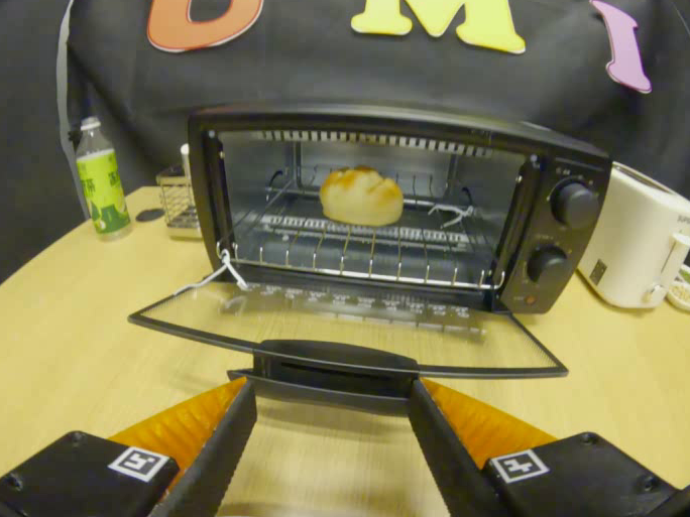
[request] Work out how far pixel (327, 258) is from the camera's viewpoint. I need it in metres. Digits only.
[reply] 0.312
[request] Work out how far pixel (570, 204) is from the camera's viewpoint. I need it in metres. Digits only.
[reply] 0.186
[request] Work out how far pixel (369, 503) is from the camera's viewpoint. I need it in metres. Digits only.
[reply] 0.137
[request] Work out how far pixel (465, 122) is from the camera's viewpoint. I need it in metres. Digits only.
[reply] 0.191
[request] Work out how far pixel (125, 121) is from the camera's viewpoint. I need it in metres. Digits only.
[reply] 0.547
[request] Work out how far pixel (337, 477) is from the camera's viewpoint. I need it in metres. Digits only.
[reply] 0.156
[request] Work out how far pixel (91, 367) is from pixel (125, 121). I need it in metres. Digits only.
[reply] 0.623
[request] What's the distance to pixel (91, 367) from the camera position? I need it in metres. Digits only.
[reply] 0.213
